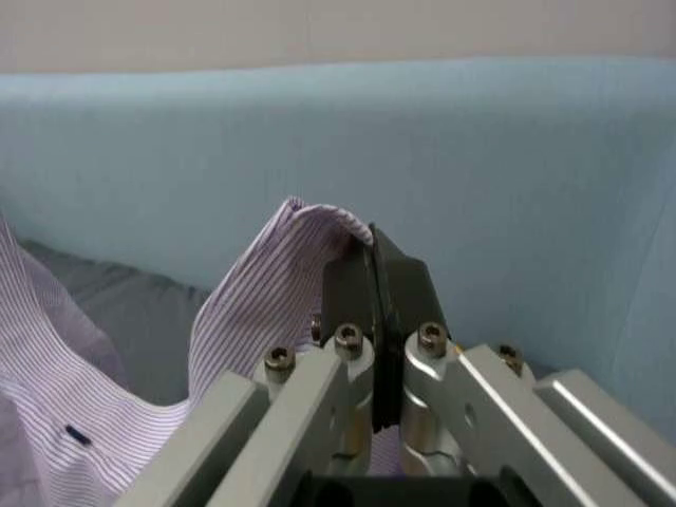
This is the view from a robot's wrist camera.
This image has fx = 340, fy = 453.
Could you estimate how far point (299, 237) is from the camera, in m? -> It's about 0.136 m away.
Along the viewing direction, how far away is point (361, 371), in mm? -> The camera is 88 mm from point (361, 371).
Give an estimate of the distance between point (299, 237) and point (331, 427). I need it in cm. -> Estimated: 6.9 cm.
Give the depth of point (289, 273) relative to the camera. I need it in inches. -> Around 5.5 in.
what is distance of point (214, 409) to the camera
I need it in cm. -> 7.2 cm from the camera.
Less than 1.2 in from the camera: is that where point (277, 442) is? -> No
